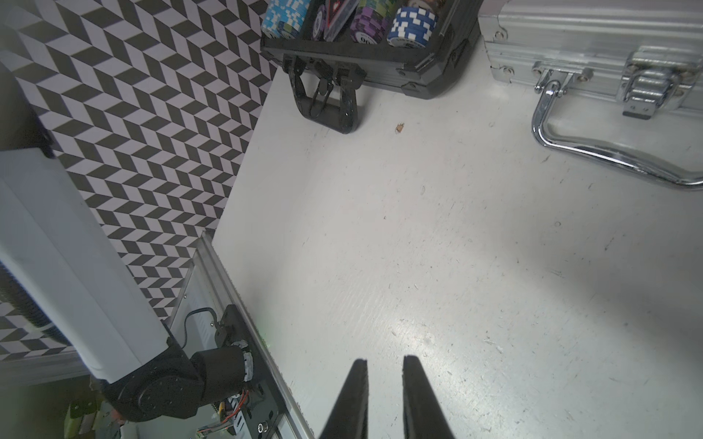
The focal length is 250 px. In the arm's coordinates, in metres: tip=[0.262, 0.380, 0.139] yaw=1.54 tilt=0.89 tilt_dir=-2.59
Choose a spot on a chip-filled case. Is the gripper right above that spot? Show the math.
Chip-filled case: pixel (416, 72)
Spot straight below the gripper: (457, 327)
Error right in the image ~ -0.001 m
Error up in the image ~ 0.186 m
Image right, in the arm's axes = (cos(yaw), sin(yaw)) = (cos(1.54), sin(1.54)) = (0.031, 1.000)
Image up, in the arm's axes = (-sin(yaw), cos(yaw)) = (-1.000, 0.031)
Move = error right * image right + error up * image up = -0.001 * (0.031, 1.000) + 0.186 * (-1.000, 0.031) = (-0.186, 0.005) m
Goal = tip + move = (0.262, 0.380) + (-0.186, 0.005) = (0.076, 0.385) m
Length of the move = sqrt((-0.186)**2 + 0.005**2) = 0.186 m
Lined up (within 0.02 m)? 0.186 >= 0.02, so no
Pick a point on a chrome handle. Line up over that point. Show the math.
Chrome handle: pixel (643, 163)
Spot straight below the gripper: (457, 327)
Error right in the image ~ 0.119 m
Error up in the image ~ 0.097 m
Image right, in the arm's axes = (cos(yaw), sin(yaw)) = (cos(1.54), sin(1.54)) = (0.031, 1.000)
Image up, in the arm's axes = (-sin(yaw), cos(yaw)) = (-1.000, 0.031)
Move = error right * image right + error up * image up = 0.119 * (0.031, 1.000) + 0.097 * (-1.000, 0.031) = (-0.093, 0.122) m
Goal = tip + move = (0.262, 0.380) + (-0.093, 0.122) = (0.169, 0.502) m
Length of the move = sqrt((-0.093)**2 + 0.122**2) = 0.153 m
Lined up before moving (within 0.02 m)? 0.153 >= 0.02, so no
